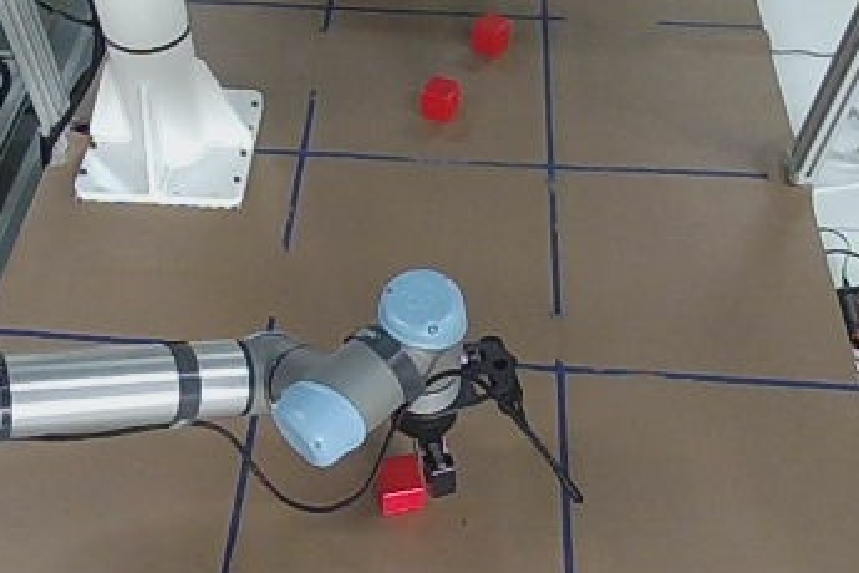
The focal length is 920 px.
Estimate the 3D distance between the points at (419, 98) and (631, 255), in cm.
46.7
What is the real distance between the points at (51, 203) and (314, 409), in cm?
83.5
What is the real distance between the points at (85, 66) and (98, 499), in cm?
67.4
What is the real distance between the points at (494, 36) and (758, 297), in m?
0.668
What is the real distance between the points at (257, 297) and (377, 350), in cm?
54.4
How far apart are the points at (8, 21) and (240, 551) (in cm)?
81.1
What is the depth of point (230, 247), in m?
1.361
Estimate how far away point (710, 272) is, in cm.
134.1
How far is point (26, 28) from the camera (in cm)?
129.9
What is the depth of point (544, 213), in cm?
140.4
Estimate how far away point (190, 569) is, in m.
1.072
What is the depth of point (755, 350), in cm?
126.1
